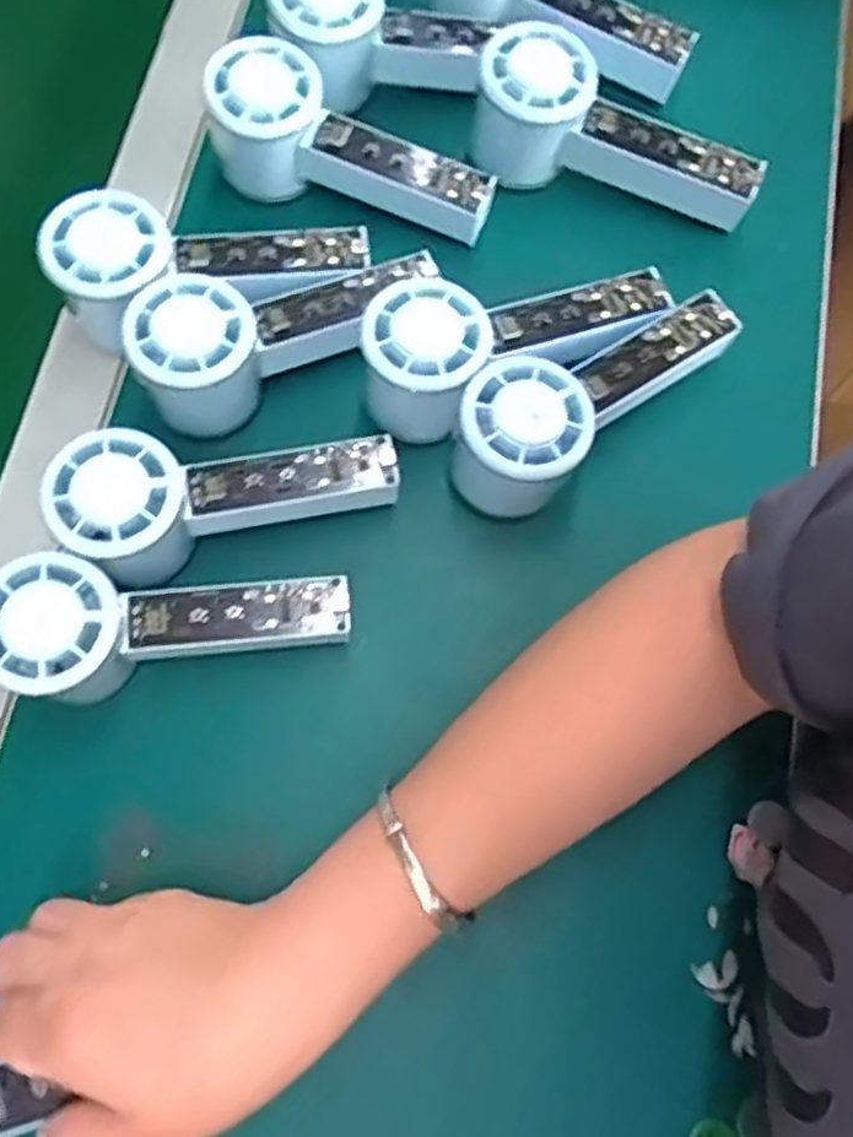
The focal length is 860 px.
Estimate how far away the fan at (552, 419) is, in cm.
40.1
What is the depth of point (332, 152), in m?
0.425
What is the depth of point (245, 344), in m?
0.386
